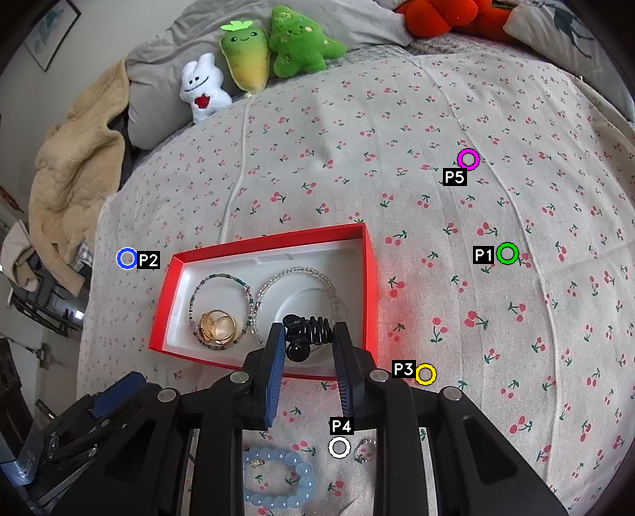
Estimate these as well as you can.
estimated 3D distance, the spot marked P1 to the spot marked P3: 112 mm
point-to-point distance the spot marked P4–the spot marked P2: 461 mm
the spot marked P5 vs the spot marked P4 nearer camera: The spot marked P4
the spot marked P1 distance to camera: 143 mm
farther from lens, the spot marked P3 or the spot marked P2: The spot marked P2
